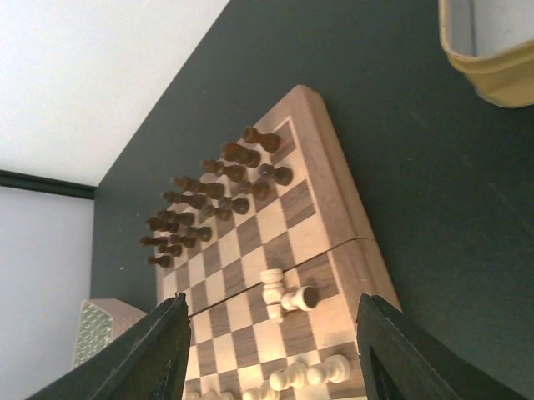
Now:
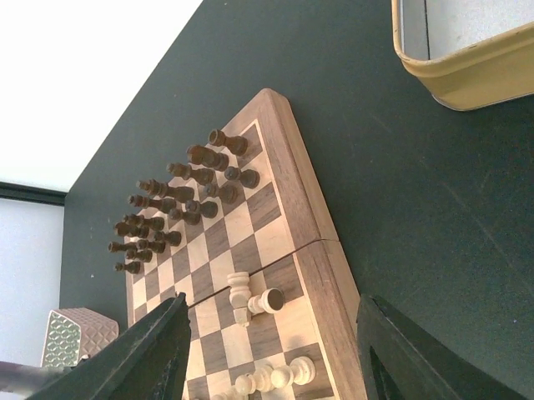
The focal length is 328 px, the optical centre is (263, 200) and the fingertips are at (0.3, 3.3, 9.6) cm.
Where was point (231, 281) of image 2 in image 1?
[264, 277]
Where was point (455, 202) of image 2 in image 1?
[500, 202]
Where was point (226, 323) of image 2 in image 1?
[258, 319]
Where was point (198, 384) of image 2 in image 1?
[229, 377]
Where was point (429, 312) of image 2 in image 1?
[470, 316]
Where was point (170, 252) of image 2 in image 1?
[201, 247]
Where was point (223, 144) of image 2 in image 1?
[256, 141]
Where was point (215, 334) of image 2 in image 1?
[247, 329]
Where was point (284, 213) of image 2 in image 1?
[319, 211]
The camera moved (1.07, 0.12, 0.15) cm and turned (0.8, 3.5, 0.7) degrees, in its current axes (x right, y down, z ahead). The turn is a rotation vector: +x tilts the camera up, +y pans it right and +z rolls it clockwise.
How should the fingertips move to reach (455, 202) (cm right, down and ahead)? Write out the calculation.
Match in image 1: (500, 202)
Lens distortion: small, but the shift is too small to rely on once the turn is undone
Estimated depth ≈ 18.0 cm
Right of the camera = (x − centre x) × depth / focal length = (455 − 263) × 18.0 / 328 = 10.5 cm
Down from the camera = (y − centre y) × depth / focal length = (202 − 200) × 18.0 / 328 = 0.1 cm
Offset = (right, down, depth) − fingertips = (10.5, 0.1, 18.0) − (0.3, 3.3, 9.6) = (10.2, -3.2, 8.4) cm
Between the fingers? no
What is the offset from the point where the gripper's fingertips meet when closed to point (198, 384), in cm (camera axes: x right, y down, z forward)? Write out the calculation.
Match in image 1: (229, 377)
Lens distortion: small, but the shift is too small to rely on once the turn is undone
Estimated depth ≈ 27.3 cm
Right of the camera ≈ -5.5 cm
Down from the camera ≈ 15.5 cm
Offset = (right, down, depth) − fingertips = (-5.5, 15.5, 27.3) − (0.3, 3.3, 9.6) = (-5.8, 12.2, 17.7) cm
Between the fingers? no
